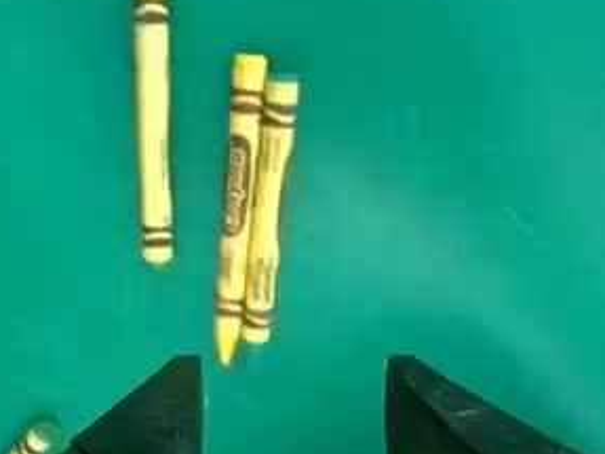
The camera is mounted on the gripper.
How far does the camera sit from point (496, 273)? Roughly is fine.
0.20 m.
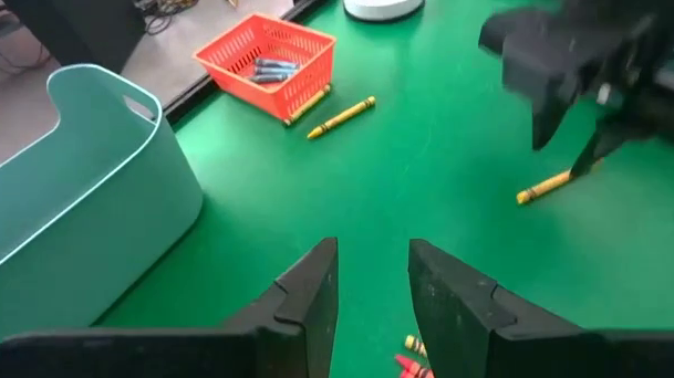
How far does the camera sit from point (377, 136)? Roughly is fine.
0.40 m.
